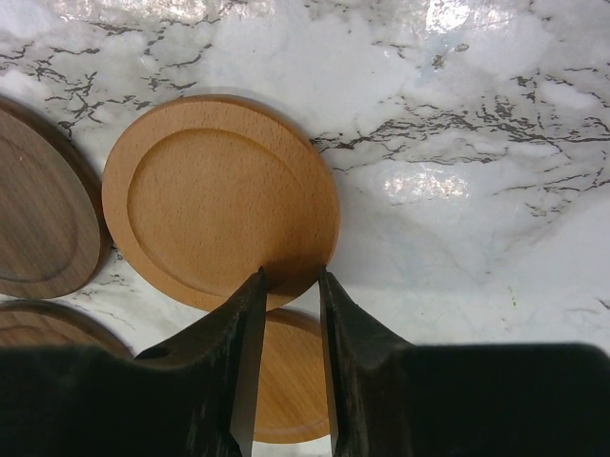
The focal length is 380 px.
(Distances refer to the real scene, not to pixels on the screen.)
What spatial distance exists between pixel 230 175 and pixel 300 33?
0.05 meters

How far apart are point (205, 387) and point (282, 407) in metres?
0.14

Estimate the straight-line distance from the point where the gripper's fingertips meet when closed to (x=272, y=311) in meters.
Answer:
0.03

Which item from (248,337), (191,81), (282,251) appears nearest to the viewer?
(248,337)

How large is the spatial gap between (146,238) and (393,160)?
9.9 centimetres

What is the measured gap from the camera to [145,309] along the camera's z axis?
174 mm

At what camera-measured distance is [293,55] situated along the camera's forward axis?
0.12 m

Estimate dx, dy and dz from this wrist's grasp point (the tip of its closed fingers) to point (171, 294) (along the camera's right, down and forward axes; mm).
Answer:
(-52, 8, 10)

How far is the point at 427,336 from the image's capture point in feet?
0.55

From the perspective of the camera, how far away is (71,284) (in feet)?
0.53

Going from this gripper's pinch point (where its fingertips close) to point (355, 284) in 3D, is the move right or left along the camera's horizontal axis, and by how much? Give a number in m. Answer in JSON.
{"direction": "right", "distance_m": 0.026}

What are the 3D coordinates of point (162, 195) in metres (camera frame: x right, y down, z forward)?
(-0.054, -0.013, 0.138)

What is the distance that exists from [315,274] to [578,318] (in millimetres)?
114

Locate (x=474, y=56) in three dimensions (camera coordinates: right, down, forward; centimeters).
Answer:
(5.1, -5.3, 11.4)

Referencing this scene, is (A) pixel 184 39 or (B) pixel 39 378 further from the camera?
(A) pixel 184 39

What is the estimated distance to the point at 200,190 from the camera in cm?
13.6

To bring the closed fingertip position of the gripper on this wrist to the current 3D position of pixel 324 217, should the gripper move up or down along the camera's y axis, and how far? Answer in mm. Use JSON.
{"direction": "up", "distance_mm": 24}

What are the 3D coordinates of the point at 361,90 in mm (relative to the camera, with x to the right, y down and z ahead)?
(18, -45, 121)

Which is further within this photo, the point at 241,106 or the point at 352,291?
the point at 352,291

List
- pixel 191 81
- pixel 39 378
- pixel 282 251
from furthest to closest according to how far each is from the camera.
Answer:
1. pixel 282 251
2. pixel 191 81
3. pixel 39 378

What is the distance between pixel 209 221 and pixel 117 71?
0.06 meters

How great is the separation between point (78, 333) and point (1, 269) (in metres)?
0.04

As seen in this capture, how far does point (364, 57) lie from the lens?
117 mm

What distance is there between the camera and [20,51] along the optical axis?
0.12m

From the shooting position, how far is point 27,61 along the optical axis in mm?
125

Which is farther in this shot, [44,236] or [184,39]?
[44,236]

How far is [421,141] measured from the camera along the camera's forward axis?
12.7cm
